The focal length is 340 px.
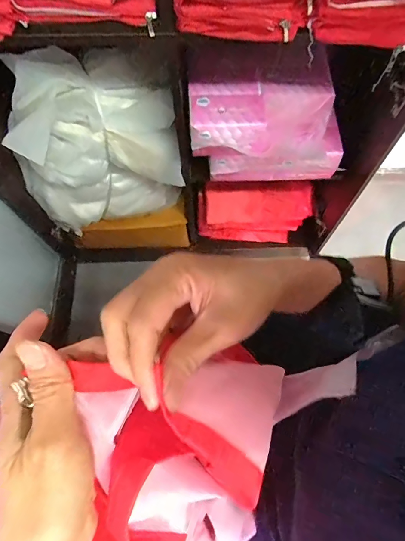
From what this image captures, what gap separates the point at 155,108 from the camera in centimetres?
74.5

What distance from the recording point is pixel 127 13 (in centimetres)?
48.2

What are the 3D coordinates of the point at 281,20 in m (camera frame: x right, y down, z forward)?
(0.111, -0.347, 0.475)

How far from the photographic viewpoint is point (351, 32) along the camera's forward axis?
50.2 cm

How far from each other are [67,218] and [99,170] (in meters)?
0.225

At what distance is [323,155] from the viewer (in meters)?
0.708

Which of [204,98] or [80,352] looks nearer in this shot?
[80,352]

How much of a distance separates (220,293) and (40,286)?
0.986 meters

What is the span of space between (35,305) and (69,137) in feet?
1.807

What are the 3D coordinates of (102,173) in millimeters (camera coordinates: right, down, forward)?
(-229, -223, 806)

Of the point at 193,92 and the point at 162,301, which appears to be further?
the point at 193,92

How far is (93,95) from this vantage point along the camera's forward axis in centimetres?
68.1

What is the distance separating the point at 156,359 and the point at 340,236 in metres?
1.695

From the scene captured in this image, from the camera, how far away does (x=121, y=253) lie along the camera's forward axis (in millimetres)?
1188

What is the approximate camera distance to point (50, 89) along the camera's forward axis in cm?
63.8

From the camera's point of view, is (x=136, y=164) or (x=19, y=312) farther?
(x=19, y=312)

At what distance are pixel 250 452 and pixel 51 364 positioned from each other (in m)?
0.119

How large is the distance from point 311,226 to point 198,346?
3.333 feet

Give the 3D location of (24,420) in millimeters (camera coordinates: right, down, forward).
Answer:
(-87, 74, 174)

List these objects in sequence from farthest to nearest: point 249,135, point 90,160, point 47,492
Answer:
point 90,160 > point 249,135 > point 47,492

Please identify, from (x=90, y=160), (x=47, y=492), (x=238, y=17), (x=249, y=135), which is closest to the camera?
(x=47, y=492)

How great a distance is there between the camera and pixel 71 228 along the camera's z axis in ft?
3.215

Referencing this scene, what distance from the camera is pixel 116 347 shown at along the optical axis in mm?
186
